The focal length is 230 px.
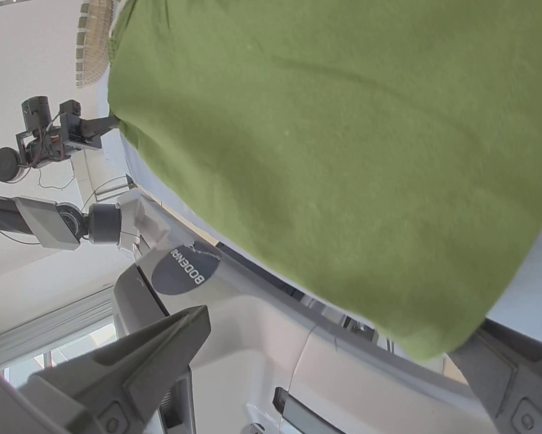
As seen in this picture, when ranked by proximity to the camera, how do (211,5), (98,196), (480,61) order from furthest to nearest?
(98,196), (211,5), (480,61)

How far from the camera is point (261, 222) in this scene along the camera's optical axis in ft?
0.411

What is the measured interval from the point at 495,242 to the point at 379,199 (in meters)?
0.045

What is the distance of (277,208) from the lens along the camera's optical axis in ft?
0.394

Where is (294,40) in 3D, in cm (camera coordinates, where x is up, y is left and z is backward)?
(7.7, -0.8, -8.6)

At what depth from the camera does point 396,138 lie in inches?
2.80

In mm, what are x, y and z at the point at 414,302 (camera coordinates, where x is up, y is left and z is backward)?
(-34, -54, -77)

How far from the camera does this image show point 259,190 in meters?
0.125

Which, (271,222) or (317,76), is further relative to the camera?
(271,222)

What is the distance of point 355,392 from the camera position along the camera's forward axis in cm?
12.3

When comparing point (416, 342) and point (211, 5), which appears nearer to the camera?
point (416, 342)

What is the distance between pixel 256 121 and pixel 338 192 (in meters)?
0.059

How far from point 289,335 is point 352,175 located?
128 millimetres

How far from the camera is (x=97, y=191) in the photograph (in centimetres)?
293.1

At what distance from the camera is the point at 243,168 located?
13.0 cm

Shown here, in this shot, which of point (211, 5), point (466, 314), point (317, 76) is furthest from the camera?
point (211, 5)

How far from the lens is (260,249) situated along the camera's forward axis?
0.128 meters

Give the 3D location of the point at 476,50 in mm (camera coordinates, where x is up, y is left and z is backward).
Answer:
(48, -58, -40)

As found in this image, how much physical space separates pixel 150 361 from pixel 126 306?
0.643 ft

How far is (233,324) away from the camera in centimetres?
18.2

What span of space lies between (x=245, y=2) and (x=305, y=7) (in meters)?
0.041

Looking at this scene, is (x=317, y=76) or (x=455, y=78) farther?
(x=317, y=76)

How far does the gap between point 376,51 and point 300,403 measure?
0.212 m
